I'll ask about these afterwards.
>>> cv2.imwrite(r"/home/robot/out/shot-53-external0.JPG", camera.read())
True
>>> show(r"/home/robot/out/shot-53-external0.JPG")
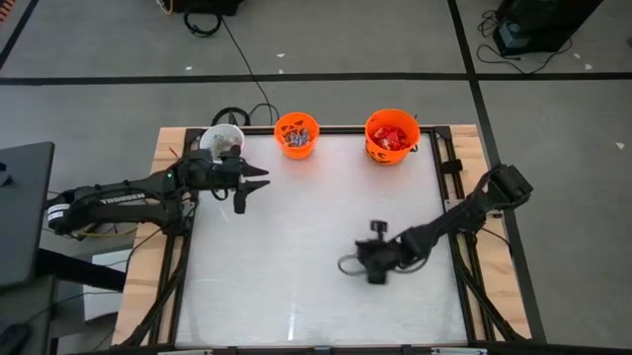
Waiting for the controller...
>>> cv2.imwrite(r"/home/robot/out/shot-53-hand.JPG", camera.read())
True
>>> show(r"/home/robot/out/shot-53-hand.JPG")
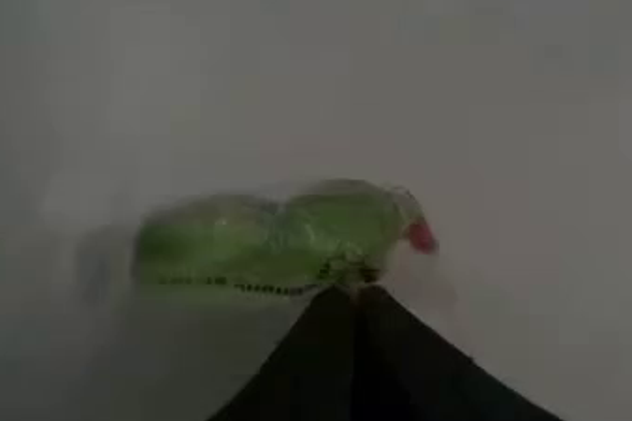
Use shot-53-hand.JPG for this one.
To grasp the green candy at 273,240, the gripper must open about 2.0 cm.
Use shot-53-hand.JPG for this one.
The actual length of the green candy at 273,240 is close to 6.0 cm.
